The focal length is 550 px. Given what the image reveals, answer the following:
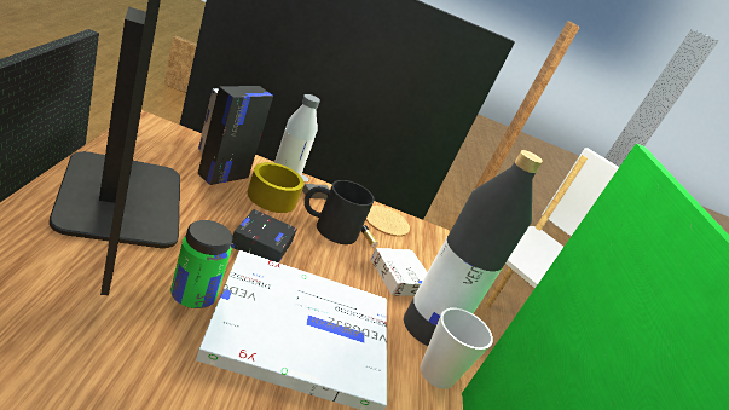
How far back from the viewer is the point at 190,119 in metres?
1.449

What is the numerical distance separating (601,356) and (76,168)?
2.899ft

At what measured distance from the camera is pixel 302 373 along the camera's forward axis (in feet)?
2.132

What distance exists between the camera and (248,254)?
80.3 centimetres

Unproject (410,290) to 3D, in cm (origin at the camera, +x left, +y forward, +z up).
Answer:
(-7.4, 89.9, -14.1)

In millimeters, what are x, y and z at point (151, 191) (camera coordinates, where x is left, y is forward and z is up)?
(338, 865, 21)

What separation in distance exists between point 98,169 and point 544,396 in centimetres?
86.7

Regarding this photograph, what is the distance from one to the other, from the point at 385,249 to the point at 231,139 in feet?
1.059

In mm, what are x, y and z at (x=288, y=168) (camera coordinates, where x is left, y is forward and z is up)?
(142, 1019, 66)

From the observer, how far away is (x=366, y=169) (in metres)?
1.468

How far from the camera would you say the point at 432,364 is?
73.6 cm

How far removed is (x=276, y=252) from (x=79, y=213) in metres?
0.280

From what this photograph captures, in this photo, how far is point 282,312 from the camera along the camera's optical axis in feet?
2.380

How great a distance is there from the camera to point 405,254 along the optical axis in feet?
3.145

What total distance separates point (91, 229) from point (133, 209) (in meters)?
0.080

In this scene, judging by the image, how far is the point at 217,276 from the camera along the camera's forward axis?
2.234 ft

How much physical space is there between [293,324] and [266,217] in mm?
231

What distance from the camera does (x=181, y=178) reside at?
0.948 m
